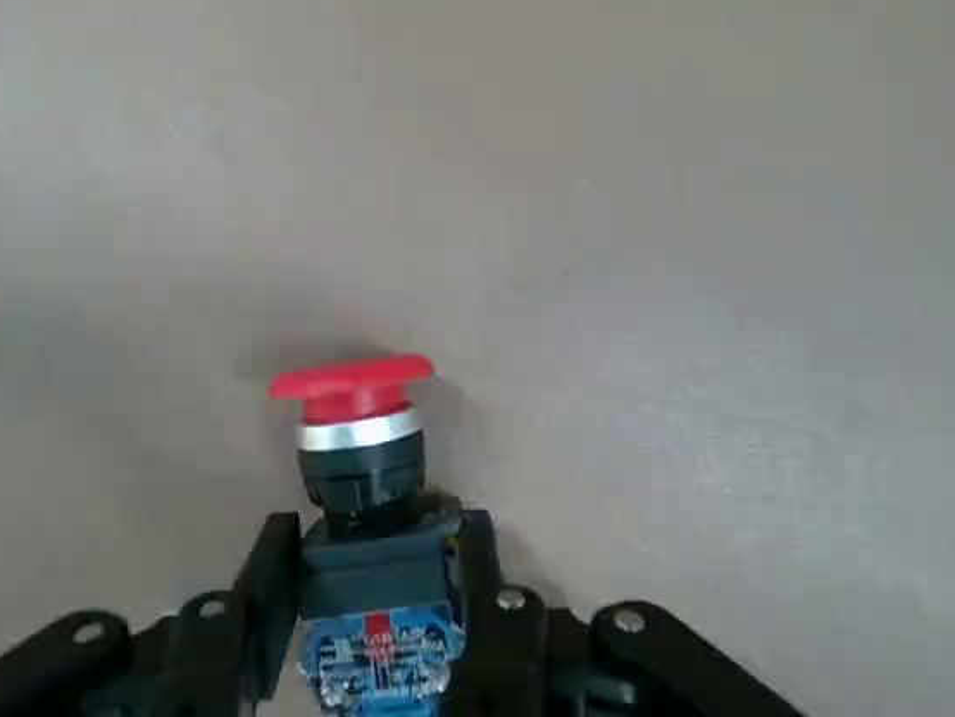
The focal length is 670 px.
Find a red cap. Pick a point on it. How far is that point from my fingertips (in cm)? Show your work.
Where the fingertips would meet: pixel (382, 540), depth ≈ 15.6 cm
Red cap: pixel (338, 393), depth ≈ 14.7 cm
Forward = object depth − fingertip depth = 14.7 − 15.6 = -0.9 cm
Right of the fingertips ≈ -0.9 cm
Down from the fingertips ≈ -3.5 cm
Total distance = √(forward² + right² + down²) = √((-0.9)² + (-0.9)² + (-3.5)²) = 3.7 cm
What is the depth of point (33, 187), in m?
0.17
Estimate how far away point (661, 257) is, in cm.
17.5
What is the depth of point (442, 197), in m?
0.17
